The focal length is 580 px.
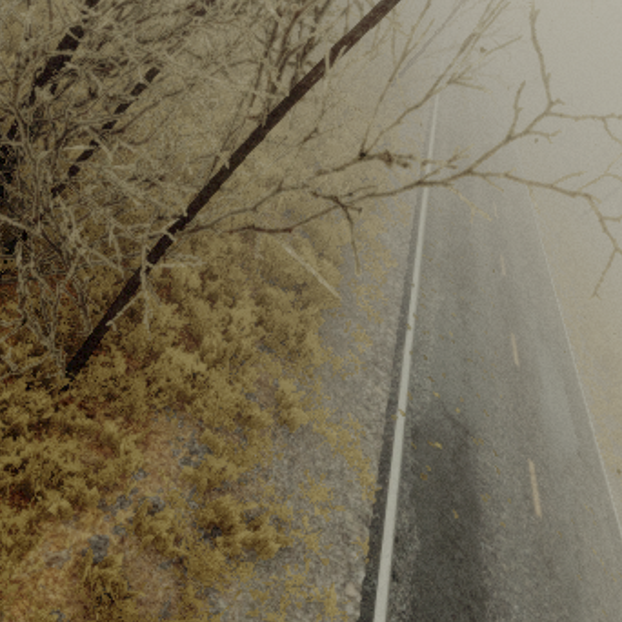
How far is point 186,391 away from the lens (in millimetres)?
7276

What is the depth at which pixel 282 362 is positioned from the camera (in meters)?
9.13

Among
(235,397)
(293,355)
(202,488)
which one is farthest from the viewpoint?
(293,355)

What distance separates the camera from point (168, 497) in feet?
20.6

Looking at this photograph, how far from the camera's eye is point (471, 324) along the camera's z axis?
14659mm

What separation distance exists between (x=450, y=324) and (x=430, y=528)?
20.5 feet

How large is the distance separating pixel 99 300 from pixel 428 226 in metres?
11.8

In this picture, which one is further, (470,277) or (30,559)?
(470,277)

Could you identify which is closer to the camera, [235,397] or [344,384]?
[235,397]

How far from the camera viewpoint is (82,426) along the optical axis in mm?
6302

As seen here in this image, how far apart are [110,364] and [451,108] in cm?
2871

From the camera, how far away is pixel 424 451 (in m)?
9.78

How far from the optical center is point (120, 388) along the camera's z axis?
259 inches

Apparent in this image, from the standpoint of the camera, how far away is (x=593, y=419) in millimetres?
17264

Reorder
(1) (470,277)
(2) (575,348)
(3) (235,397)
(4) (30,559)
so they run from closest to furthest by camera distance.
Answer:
(4) (30,559), (3) (235,397), (1) (470,277), (2) (575,348)

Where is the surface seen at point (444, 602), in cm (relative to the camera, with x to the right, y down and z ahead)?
(188, 410, 769)

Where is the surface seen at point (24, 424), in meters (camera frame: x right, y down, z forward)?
(-2.77, 1.13, 5.75)

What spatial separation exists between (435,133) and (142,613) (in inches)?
931

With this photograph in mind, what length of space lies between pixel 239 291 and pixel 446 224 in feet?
35.9

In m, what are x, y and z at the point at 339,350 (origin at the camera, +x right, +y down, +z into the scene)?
(0.53, 0.74, 10.41)

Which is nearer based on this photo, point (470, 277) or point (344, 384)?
point (344, 384)

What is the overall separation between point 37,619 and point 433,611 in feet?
16.9
